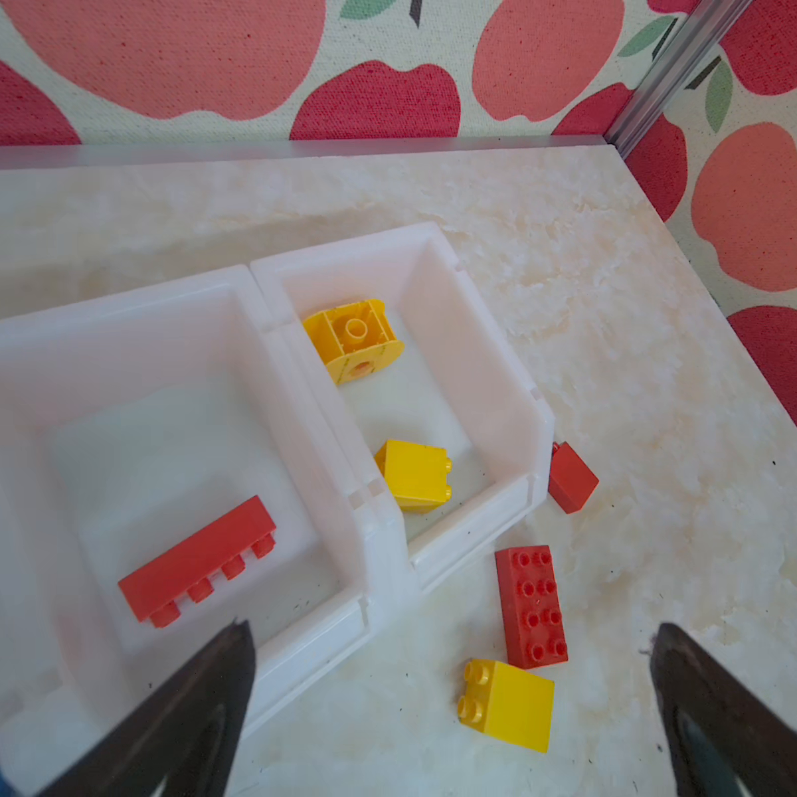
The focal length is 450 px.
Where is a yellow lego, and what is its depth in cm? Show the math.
Pixel: (507, 704)
Edge pixels: (465, 690), (551, 716)
Span in pixels = sqrt((551 - 465)**2 + (716 - 690)**2) = 90 px
Physical span ~ 4.8 cm
Distance from the camera = focal length * physical span / span in pixels = 450 * 4.8 / 90 = 24.0 cm
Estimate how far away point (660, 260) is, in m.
0.52
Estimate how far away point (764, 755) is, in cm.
6.1
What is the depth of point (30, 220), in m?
0.27
